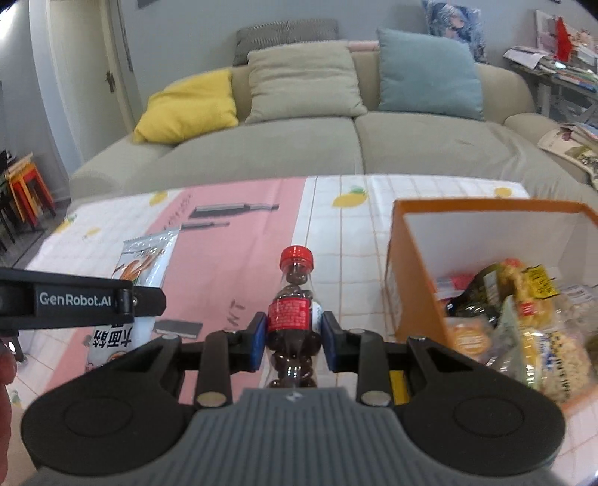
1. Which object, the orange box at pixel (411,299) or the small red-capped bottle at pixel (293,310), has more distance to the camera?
The orange box lies farther out.
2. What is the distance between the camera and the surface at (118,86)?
It's 206.1 cm away.
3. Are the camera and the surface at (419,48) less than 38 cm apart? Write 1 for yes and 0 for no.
0
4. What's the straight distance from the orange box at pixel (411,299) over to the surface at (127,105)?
~317.7 cm
